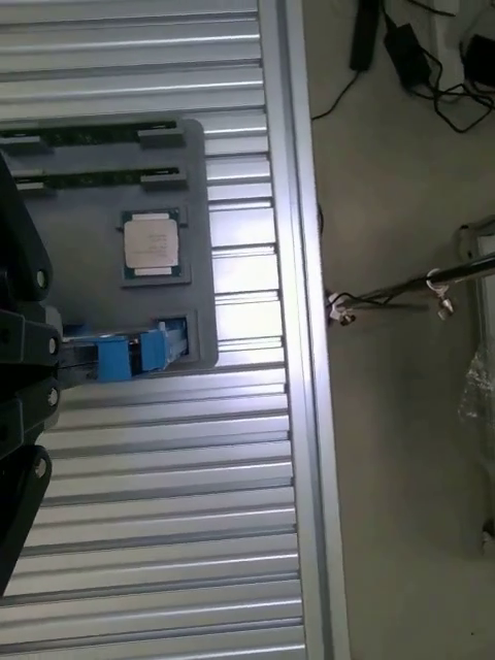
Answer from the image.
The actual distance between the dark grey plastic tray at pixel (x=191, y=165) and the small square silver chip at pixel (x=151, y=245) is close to 7.6 cm.
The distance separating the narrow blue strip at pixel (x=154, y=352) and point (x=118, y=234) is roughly 17.9 cm.
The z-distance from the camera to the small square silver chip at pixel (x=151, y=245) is 31.4 cm.
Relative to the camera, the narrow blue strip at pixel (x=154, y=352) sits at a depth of 18.2 cm.
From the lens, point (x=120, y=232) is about 32.6 cm away.
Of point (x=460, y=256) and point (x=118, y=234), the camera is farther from point (x=460, y=256).
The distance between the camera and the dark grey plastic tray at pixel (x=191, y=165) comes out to 33.0 cm.
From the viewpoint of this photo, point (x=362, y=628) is 120.1 cm away.
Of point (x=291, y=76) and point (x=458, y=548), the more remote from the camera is point (x=458, y=548).
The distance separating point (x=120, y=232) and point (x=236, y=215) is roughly 9.6 cm.
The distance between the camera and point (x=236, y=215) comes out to 34.0 cm.
